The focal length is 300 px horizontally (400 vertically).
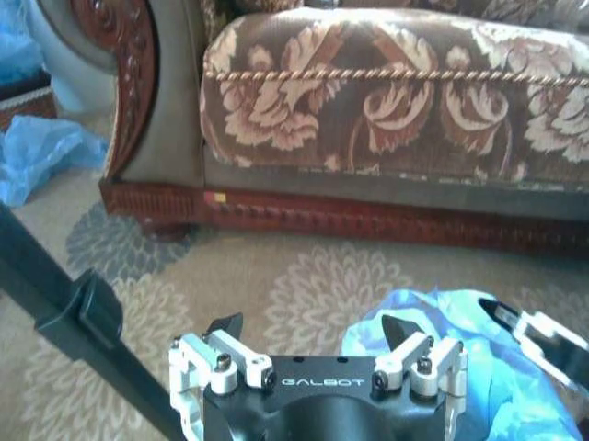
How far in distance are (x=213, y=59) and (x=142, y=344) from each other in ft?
1.613

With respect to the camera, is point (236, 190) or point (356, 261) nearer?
point (236, 190)

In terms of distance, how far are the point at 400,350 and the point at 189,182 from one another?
0.714 metres

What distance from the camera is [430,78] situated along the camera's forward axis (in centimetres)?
57.6

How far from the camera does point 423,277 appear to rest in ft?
2.809

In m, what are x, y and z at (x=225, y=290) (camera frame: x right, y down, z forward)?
(-0.191, 0.131, 0.783)

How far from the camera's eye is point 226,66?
57.7cm

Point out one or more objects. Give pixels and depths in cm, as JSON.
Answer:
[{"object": "black tripod leg", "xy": [74, 308], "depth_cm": 18.5}]

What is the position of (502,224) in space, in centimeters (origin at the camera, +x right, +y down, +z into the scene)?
(54.8, 0.1, 80.4)

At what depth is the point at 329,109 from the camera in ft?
1.947

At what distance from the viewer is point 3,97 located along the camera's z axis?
0.933 m

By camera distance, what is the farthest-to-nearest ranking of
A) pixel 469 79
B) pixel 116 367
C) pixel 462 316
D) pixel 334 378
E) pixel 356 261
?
1. pixel 356 261
2. pixel 469 79
3. pixel 462 316
4. pixel 116 367
5. pixel 334 378

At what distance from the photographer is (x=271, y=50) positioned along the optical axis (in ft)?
1.884

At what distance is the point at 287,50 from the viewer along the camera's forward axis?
574 mm

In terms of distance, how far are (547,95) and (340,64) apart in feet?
1.329

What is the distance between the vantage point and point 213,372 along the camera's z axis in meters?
0.122

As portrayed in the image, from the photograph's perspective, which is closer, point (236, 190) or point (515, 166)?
point (515, 166)

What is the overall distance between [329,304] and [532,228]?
57.8 cm
